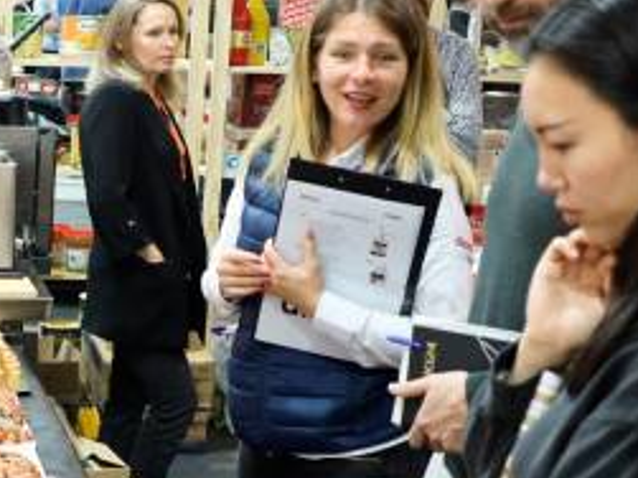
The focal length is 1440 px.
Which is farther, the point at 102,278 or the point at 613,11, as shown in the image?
the point at 102,278

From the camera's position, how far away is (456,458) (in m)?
2.33

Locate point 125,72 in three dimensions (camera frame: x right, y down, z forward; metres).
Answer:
(-0.71, -0.61, 5.29)

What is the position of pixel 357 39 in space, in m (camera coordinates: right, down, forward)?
(0.08, -0.41, 2.99)

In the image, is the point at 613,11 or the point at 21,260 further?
the point at 21,260

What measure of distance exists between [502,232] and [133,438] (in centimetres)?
329

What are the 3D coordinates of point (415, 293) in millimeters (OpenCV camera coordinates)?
(197, 113, 2967)

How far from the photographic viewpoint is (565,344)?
188 centimetres

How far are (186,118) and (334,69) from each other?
3.64m

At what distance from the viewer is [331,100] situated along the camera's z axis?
121 inches

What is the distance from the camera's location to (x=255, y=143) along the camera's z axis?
3.25 m

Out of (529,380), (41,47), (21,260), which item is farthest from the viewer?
(41,47)

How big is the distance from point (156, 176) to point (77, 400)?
3.96ft

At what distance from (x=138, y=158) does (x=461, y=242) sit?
2430mm

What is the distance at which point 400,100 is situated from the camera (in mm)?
3040

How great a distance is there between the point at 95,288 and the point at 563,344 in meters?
3.69

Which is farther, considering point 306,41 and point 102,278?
point 102,278

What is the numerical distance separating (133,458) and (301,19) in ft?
6.65

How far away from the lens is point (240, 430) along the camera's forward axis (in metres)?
3.19

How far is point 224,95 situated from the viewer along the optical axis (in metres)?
6.50

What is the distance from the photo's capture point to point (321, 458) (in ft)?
10.1

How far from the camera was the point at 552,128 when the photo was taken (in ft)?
5.51

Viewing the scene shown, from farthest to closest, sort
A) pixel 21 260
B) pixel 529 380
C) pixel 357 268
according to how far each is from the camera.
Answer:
pixel 21 260 > pixel 357 268 > pixel 529 380
